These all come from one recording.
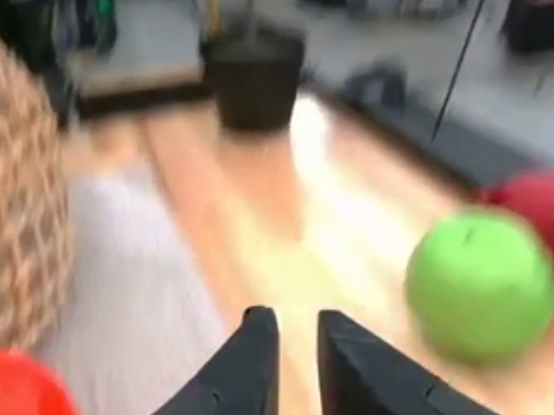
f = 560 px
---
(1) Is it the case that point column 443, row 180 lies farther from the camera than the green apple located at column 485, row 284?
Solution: yep
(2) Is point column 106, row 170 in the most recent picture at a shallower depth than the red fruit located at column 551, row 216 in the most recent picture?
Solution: nope
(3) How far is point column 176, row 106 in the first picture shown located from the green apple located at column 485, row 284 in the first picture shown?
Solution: roughly 20 inches
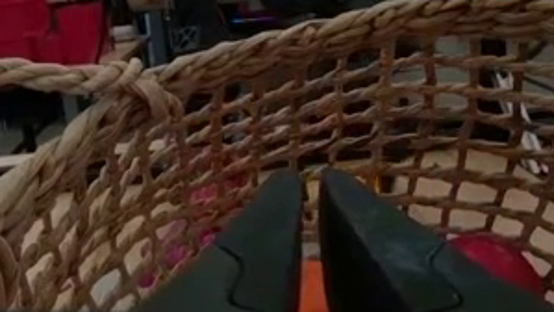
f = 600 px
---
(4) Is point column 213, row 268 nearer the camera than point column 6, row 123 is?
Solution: yep
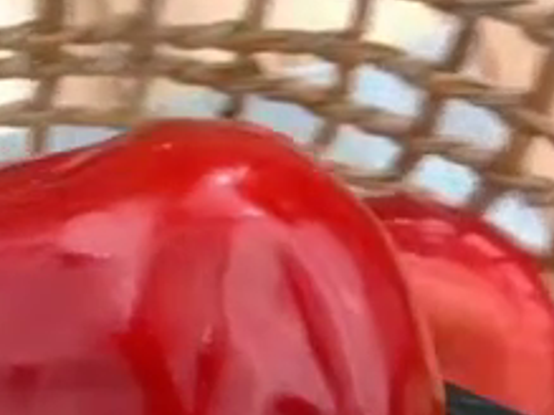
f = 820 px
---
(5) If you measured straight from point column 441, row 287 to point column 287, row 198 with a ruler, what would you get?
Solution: roughly 4 inches
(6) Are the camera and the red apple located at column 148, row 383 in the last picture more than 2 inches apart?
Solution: yep
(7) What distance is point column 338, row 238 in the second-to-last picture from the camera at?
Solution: roughly 4 inches
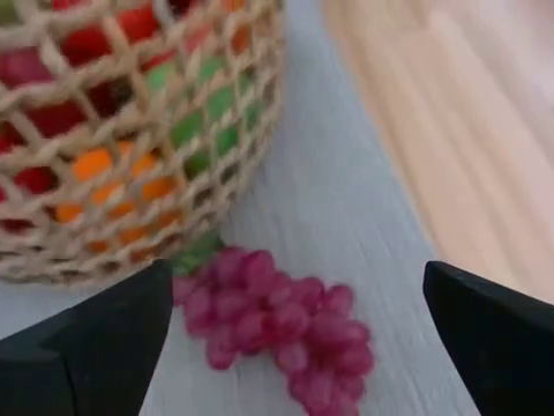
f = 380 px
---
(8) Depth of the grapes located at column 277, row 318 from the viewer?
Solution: roughly 7 inches
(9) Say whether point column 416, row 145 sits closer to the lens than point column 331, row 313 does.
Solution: nope
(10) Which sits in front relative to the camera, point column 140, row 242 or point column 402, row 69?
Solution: point column 140, row 242
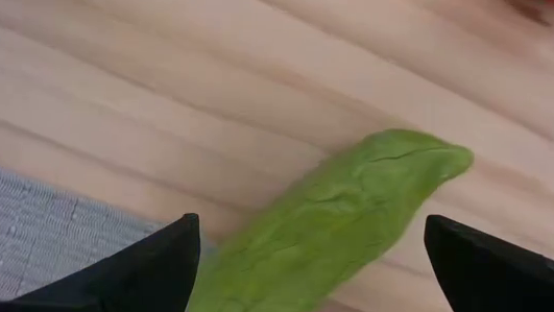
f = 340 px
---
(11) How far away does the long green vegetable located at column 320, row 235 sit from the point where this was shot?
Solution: roughly 6 inches
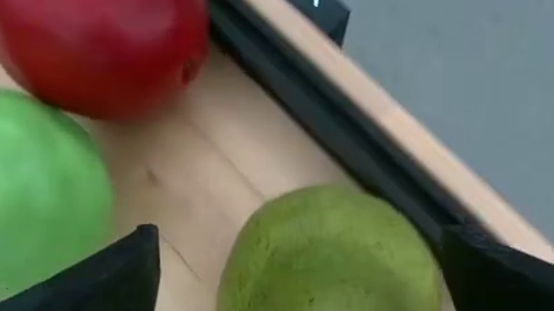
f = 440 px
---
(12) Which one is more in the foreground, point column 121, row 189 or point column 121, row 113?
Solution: point column 121, row 113
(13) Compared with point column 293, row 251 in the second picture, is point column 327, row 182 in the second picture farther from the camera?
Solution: yep
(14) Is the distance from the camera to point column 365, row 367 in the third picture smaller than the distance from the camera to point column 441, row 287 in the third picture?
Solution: yep
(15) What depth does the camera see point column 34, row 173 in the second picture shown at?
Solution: roughly 6 inches
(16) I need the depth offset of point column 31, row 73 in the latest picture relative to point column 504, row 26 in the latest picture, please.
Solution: roughly -40 inches
